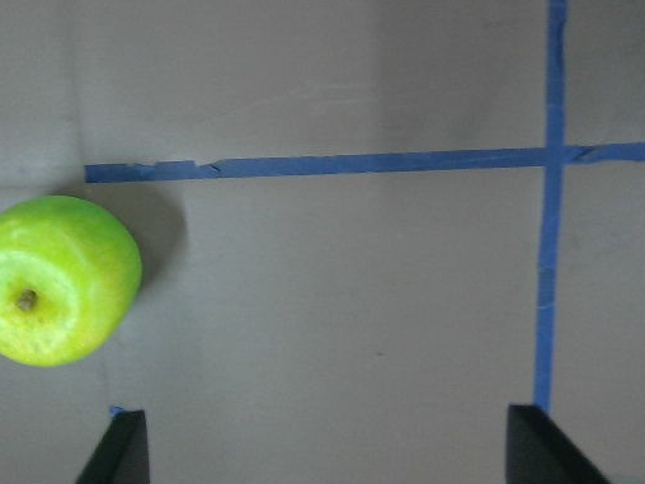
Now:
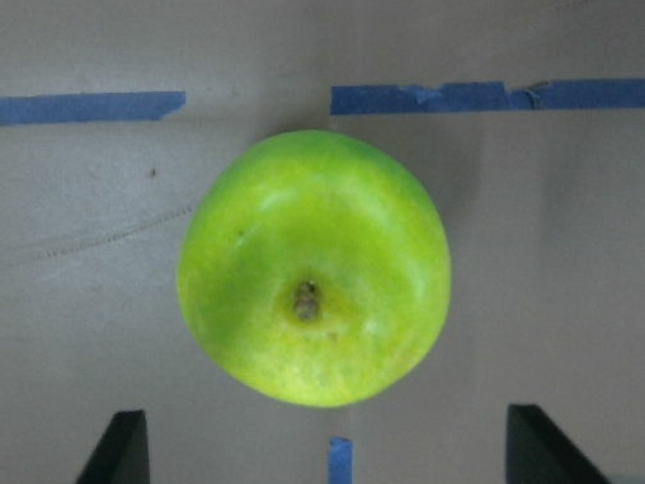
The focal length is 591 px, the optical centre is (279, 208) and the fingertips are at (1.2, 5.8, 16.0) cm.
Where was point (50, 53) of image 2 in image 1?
out of view
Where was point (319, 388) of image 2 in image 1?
[35, 352]
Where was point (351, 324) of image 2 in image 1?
[51, 313]
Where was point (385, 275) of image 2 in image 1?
[69, 283]
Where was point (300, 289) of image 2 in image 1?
[22, 292]
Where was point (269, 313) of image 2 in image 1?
[4, 307]
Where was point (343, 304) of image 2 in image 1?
[47, 301]
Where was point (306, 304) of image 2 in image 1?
[24, 301]
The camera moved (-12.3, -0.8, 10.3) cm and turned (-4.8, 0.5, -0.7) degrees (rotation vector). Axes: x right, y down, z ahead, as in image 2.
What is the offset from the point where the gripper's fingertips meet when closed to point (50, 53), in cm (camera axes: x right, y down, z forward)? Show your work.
Match in image 1: out of view, so can't triangulate
Depth by eye ≈ 20.3 cm
Right of the camera = (x - centre x) × depth / focal length = (50 - 279) × 20.3 / 591 = -7.9 cm
Down from the camera = (y - centre y) × depth / focal length = (53 - 208) × 20.3 / 591 = -5.3 cm
Offset = (right, down, depth) - fingertips = (-7.9, -5.3, 20.3) - (1.2, 5.8, 16.0) = (-9.1, -11.1, 4.3) cm
Between the fingers? no
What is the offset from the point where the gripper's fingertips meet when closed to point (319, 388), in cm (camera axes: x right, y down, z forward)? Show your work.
Match in image 1: (35, 352)
Lens distortion: small
Corrected for the turn = (35, 352) rotated by (4.8, -0.5, 0.7) degrees = (32, 298)
Parallax in x = 32 - 319 = -287 px
Pixels from centre = 32 - 279 = -247 px
Depth = (focal length × move right - pixels from centre × move ahead) / parallax = (591 × (-12.3) - (-247) × 10.3) / (-287) = (-7269.3 - (-2544.1)) / (-287) = -4725.2 / (-287) = 16.5 cm
Right of the camera = (x - centre x) × depth / focal length = (319 - 279) × 16.5 / 591 = 1.1 cm
Down from the camera = (y - centre y) × depth / focal length = (388 - 208) × 16.5 / 591 = 5.0 cm
Offset = (right, down, depth) - fingertips = (1.1, 5.0, 16.5) - (1.2, 5.8, 16.0) = (-0.1, -0.8, 0.5) cm
Between the fingers? maybe
